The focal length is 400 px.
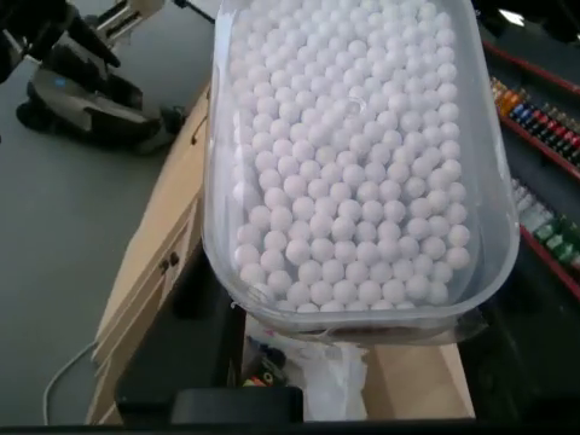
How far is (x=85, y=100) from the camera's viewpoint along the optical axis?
1534 millimetres

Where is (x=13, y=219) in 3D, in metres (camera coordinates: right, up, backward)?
(-0.965, -0.006, -1.408)

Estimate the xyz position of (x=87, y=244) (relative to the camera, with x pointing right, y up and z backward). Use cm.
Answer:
(-76.2, -10.3, -151.3)

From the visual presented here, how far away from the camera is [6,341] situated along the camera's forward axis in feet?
3.678

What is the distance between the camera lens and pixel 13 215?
141.6cm

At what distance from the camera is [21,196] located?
4.888 feet

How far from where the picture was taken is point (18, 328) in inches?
45.74

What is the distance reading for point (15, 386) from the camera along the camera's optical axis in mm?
1056

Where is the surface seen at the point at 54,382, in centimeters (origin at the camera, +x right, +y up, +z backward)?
(-65.3, -46.0, -111.6)

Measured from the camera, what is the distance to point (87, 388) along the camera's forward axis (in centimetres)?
115.3

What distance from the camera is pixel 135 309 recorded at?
1.091 meters

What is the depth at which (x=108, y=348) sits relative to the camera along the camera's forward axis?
47.02 inches

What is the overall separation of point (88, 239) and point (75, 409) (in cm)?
64.6

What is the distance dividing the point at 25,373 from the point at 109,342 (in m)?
0.212

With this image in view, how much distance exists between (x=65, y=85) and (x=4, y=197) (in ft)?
1.523
